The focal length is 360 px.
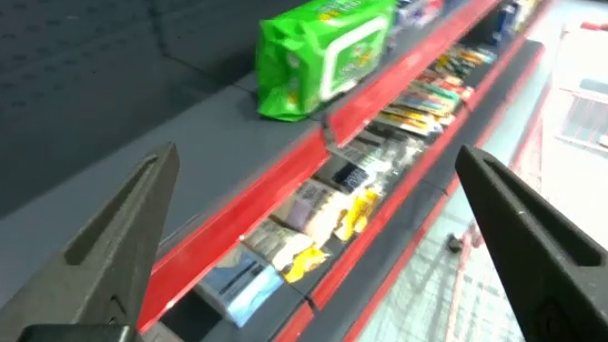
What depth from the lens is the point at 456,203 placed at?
156.5 centimetres

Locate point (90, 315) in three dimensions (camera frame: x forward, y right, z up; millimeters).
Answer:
(74, -44, -30)

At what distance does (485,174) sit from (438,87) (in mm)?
1255

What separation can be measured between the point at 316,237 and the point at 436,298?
71.9 centimetres

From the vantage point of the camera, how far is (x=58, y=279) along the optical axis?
3.05 inches

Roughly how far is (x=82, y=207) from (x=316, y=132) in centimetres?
24.4

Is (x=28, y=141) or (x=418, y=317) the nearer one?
(x=28, y=141)

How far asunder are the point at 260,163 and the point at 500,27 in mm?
1478

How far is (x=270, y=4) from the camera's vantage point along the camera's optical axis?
2.354 feet

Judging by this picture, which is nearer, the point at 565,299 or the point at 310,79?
the point at 565,299

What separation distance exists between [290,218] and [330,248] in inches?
4.23

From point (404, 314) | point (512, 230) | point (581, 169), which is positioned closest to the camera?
point (512, 230)

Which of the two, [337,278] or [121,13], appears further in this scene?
[337,278]

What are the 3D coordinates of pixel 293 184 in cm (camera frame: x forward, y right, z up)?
(38.8, -1.3, -1.5)

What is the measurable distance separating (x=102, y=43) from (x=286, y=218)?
48.5cm

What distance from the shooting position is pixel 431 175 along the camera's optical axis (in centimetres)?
149.1

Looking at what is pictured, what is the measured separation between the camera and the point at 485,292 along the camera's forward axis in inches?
50.21

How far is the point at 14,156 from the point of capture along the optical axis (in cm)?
40.1

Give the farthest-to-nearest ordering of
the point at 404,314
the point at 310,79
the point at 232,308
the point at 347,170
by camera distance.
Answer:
the point at 404,314
the point at 347,170
the point at 232,308
the point at 310,79

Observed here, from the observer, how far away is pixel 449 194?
1482 mm

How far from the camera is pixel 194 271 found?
31.1cm

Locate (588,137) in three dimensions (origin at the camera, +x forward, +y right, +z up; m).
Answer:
(1.964, 1.485, 0.177)

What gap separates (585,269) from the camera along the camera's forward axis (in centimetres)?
8.4
